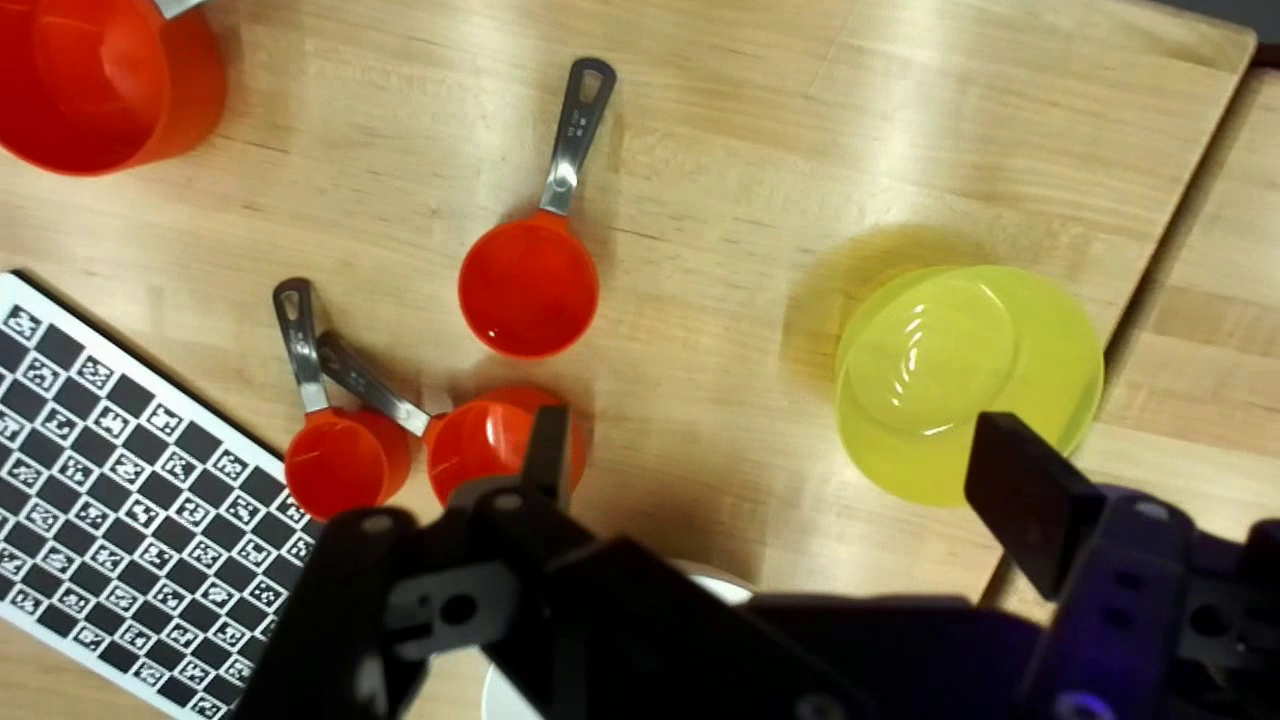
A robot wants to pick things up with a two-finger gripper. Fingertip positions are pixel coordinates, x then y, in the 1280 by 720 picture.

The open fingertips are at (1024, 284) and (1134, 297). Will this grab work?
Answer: No

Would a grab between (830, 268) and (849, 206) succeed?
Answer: No

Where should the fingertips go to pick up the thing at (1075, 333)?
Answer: [[968, 295], [990, 234]]

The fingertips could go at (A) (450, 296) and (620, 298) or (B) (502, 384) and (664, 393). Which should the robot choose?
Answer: A

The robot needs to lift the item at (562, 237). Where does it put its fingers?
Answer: [[448, 254], [626, 267]]

